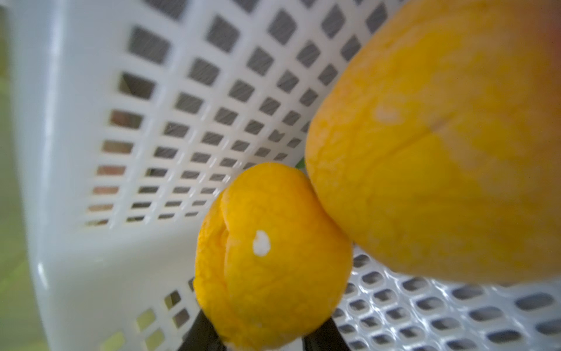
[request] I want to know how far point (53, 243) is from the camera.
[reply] 0.072m, roughly.
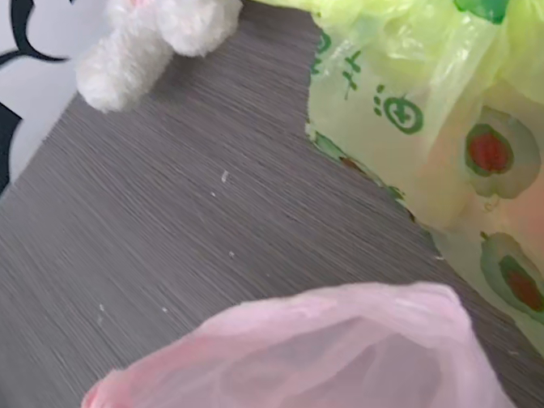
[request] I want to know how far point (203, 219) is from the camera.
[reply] 0.472m, roughly.
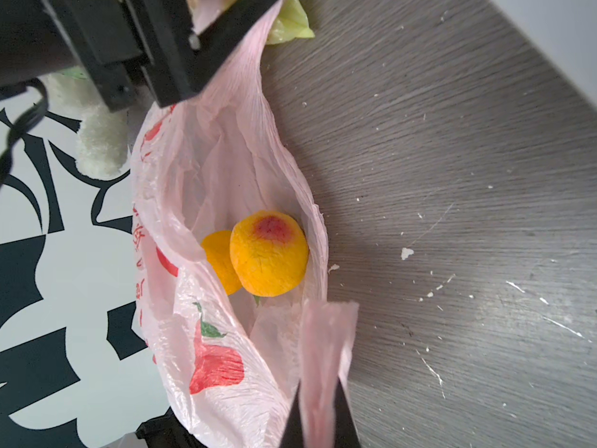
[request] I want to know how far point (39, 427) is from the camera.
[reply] 0.629m, roughly.
